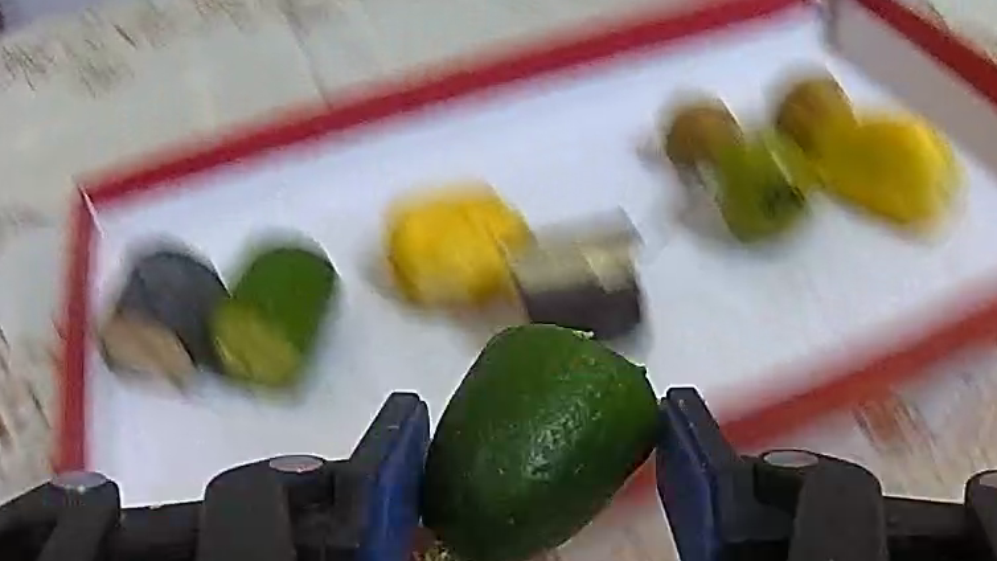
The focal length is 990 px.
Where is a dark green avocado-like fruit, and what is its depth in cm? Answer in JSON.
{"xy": [541, 445], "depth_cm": 13.6}
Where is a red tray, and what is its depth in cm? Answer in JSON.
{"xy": [935, 352], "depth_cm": 24.7}
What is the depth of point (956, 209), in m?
0.317
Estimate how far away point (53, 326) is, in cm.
31.9
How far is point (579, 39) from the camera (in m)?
0.382
